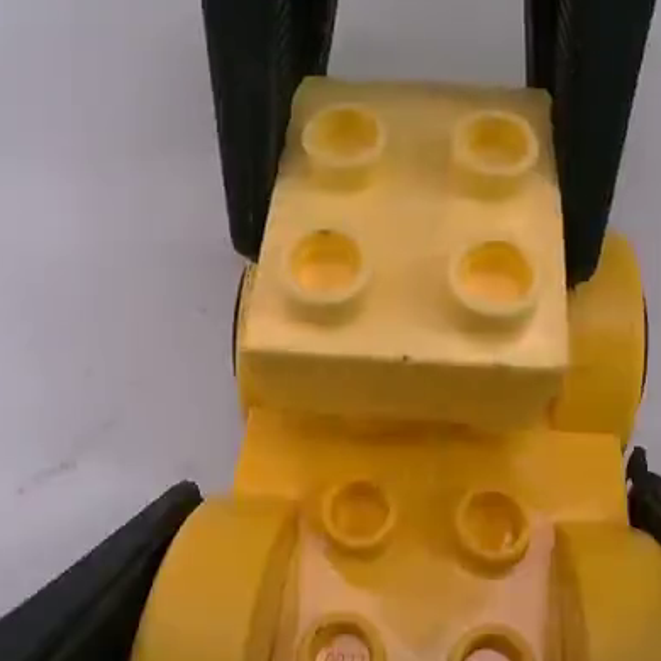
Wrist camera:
**Question:** How far off is the yellow block near (409, 288) from the hand's fingertips in cm?
**Answer:** The gap from the gripper tips to the yellow block near (409, 288) is around 4.0 cm.

